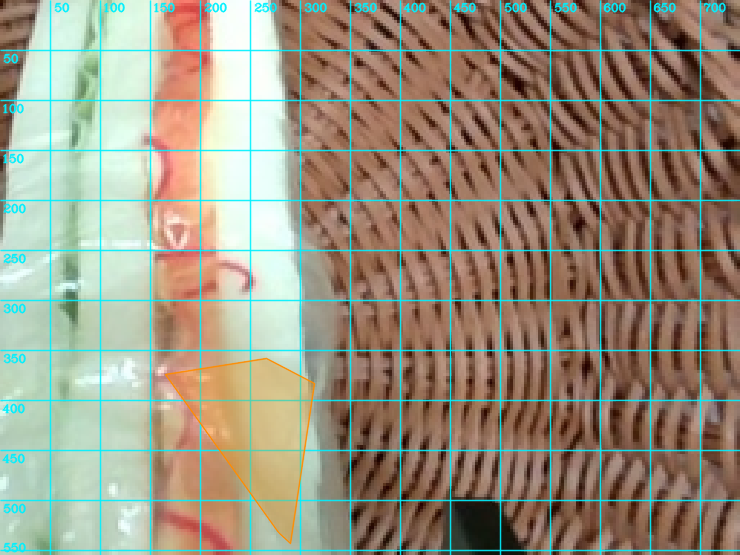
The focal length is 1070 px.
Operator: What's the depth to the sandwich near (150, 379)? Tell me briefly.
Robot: It's roughly 151 millimetres from the lens.
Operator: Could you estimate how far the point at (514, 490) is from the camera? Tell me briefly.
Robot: Approximately 267 millimetres.
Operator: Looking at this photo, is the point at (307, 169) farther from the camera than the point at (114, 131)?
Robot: Yes
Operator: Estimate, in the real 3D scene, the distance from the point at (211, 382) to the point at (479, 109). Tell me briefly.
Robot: Around 119 millimetres.
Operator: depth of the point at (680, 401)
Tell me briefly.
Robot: Somewhere near 247 millimetres.
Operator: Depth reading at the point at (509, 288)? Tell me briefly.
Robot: Estimated at 256 millimetres.
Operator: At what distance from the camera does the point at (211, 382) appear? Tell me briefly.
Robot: The camera is 153 millimetres from the point at (211, 382).
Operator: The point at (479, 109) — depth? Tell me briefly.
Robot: About 248 millimetres from the camera.
